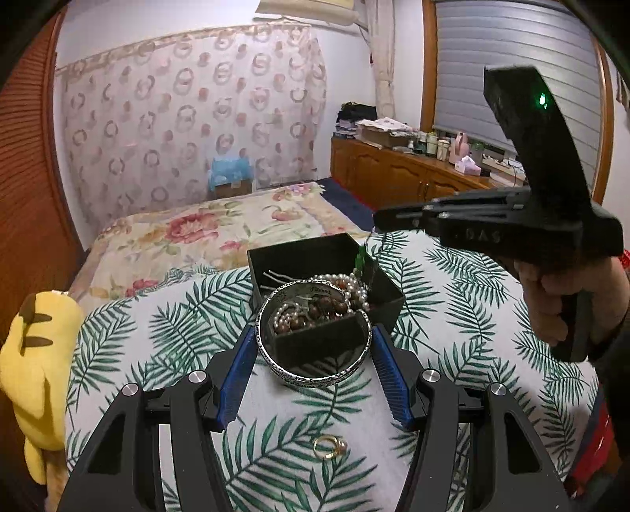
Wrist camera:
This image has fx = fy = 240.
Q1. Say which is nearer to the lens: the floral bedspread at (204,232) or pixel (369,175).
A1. Between pixel (369,175) and the floral bedspread at (204,232), the nearer to the camera turns out to be the floral bedspread at (204,232).

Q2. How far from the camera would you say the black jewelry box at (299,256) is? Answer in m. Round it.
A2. The black jewelry box at (299,256) has a depth from the camera of 0.29 m.

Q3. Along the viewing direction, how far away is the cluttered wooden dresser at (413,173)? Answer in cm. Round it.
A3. The camera is separated from the cluttered wooden dresser at (413,173) by 142 cm.

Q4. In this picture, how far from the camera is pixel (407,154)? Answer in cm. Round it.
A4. Looking through the camera, pixel (407,154) is about 148 cm away.

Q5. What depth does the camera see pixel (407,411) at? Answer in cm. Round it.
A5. Along the camera's viewing axis, pixel (407,411) is 6 cm out.

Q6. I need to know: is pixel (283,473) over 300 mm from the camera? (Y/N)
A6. N.

